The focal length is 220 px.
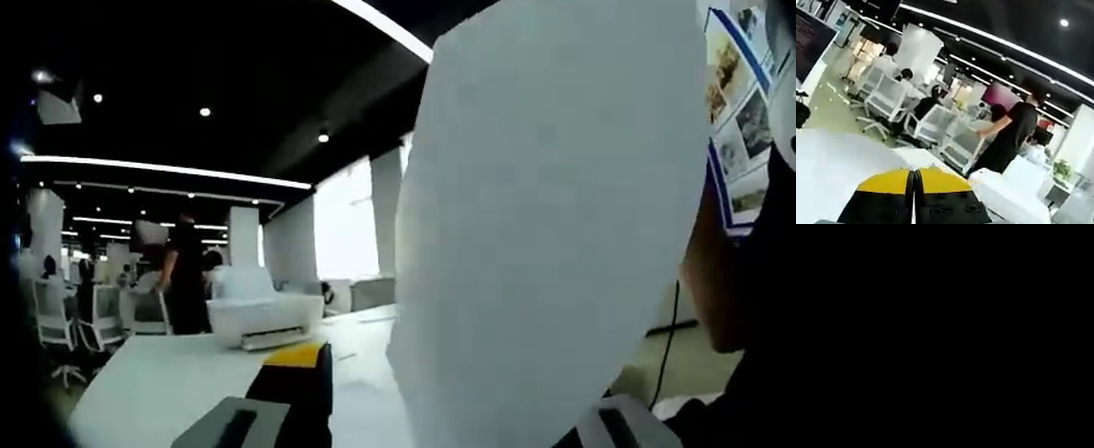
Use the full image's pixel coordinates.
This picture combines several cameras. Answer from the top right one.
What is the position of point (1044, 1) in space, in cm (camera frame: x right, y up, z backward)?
(147.5, 146.5, -259.9)

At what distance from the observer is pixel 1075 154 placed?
4932 millimetres

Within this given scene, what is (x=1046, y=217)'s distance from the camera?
0.798 meters

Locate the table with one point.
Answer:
(809,171)

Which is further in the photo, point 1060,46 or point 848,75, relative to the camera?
point 848,75

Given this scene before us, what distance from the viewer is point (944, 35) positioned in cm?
548.1

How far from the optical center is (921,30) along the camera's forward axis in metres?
5.257

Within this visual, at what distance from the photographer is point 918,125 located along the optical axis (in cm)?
295.6

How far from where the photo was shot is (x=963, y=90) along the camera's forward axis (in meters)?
5.373

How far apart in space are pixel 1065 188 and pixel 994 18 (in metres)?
3.220

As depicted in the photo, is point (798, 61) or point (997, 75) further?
point (997, 75)

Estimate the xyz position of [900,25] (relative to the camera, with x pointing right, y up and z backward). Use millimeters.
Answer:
(-1155, 2284, -5408)

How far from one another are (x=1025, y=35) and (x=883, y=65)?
106.74 inches

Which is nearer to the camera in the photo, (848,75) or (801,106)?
(801,106)

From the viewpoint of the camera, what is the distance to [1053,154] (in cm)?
522.8

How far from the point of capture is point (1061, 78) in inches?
197.15

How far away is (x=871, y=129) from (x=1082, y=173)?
17.862 feet

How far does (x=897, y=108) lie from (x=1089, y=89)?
4.596 m
